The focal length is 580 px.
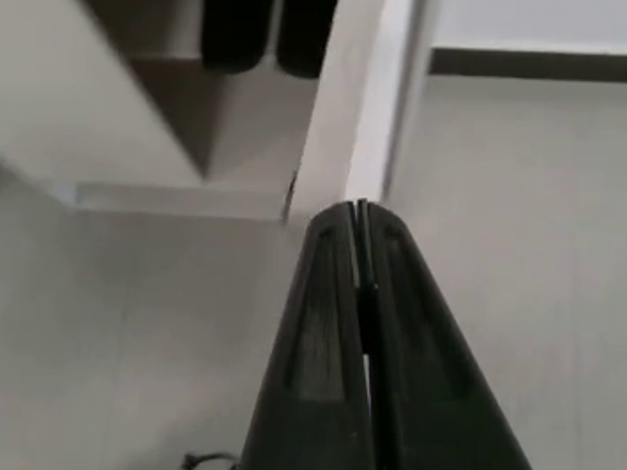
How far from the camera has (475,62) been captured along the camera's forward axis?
111.9 cm

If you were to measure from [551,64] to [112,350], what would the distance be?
0.984 metres

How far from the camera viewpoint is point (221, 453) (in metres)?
0.983

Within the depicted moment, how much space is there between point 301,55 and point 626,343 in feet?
2.477

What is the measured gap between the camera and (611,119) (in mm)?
1081

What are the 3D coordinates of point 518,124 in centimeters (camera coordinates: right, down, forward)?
(38.3, -20.7, 109.0)

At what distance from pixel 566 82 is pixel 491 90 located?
0.139 m

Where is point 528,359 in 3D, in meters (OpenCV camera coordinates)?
(0.373, 0.216, 0.997)

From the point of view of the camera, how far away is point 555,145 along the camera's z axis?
1.078 metres

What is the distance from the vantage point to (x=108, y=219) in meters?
1.085

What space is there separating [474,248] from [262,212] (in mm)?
390

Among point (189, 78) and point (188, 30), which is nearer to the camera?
point (188, 30)

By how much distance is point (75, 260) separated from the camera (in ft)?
3.530

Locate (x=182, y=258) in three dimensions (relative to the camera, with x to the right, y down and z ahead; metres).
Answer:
(-0.242, 0.044, 1.070)

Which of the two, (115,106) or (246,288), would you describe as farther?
(246,288)

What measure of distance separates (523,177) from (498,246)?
0.138 m

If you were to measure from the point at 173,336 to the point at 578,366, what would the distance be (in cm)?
71.2

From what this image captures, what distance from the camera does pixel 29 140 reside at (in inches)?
31.34

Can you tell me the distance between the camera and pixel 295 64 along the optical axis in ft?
2.216

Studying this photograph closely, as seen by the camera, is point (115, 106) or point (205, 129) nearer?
point (115, 106)

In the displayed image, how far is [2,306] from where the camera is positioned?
3.463ft
